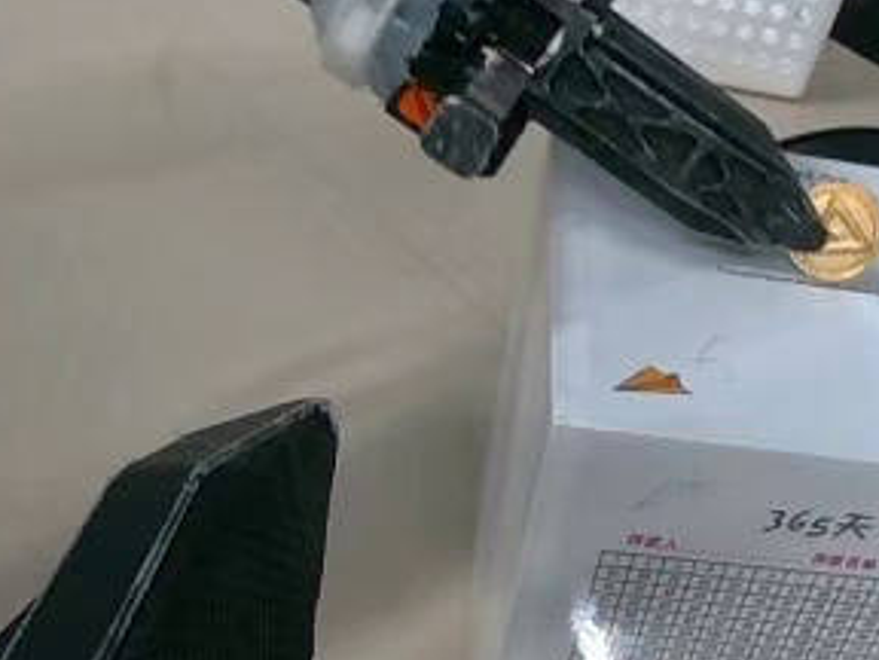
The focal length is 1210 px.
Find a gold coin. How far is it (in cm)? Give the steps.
Location: (840, 230)
Opposite edges: (833, 282), (856, 183)
Size in the image = sqrt((856 - 833)^2 + (282 - 183)^2) = 102 px
Physical size ≈ 2.4 cm
Depth = focal length * physical size / size in the image = 1210 * 2.4 / 102 = 28.5 cm
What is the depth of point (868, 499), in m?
0.247
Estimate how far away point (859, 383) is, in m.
0.257
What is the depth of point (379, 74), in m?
0.253
